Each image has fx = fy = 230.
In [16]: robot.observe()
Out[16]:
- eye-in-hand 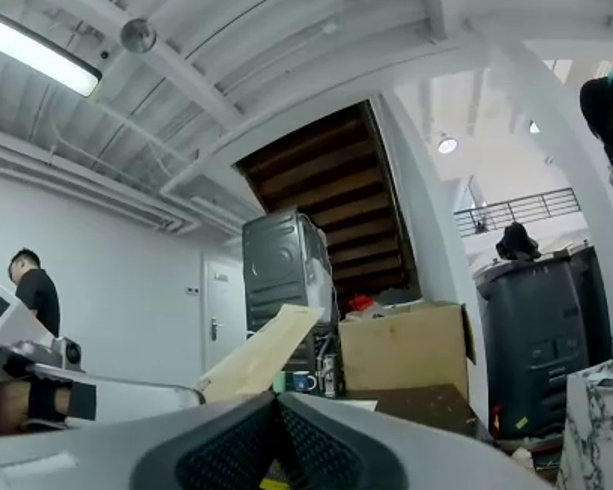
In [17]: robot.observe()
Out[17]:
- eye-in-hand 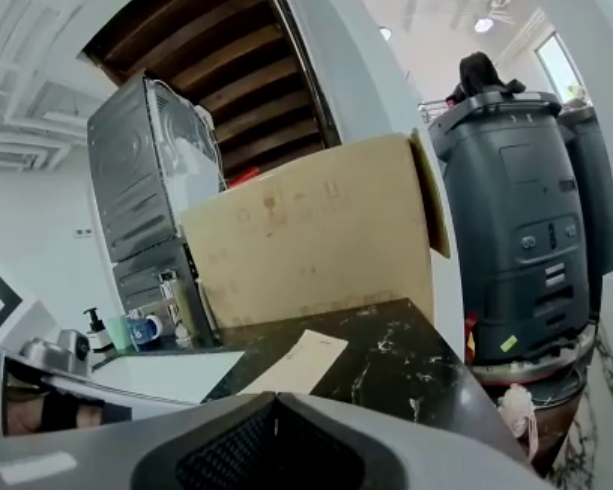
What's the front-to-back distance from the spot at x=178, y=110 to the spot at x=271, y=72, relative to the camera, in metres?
0.6 m

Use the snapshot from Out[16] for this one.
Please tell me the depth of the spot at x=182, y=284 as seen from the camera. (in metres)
2.6 m

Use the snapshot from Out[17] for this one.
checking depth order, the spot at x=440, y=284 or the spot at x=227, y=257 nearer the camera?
the spot at x=227, y=257

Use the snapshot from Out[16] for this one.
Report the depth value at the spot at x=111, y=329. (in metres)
1.7 m

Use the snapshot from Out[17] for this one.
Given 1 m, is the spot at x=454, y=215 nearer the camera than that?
yes

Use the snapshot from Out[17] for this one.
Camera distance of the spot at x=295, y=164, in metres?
0.4 m

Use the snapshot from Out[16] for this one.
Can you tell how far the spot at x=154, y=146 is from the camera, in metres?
1.8 m

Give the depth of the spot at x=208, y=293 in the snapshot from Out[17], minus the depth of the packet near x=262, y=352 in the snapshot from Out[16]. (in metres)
0.3 m

